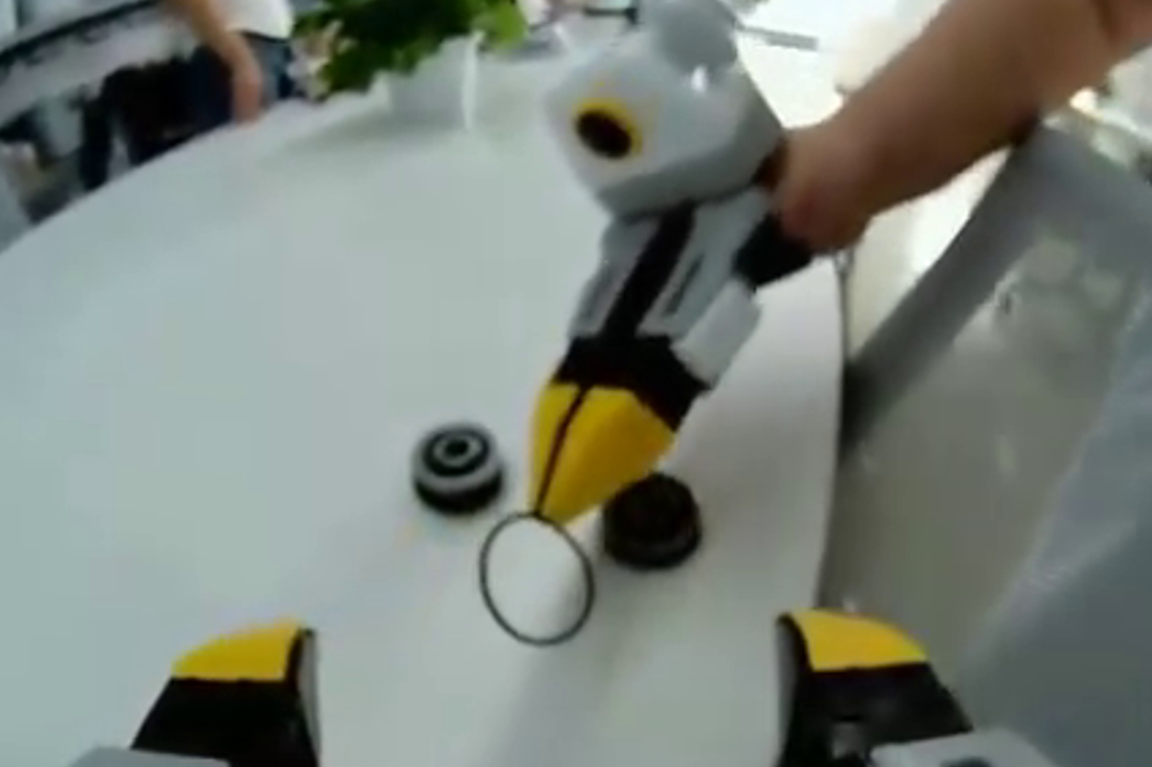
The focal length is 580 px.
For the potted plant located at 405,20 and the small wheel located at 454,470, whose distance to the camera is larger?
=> The potted plant.
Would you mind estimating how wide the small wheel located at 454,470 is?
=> ~4.0 cm.
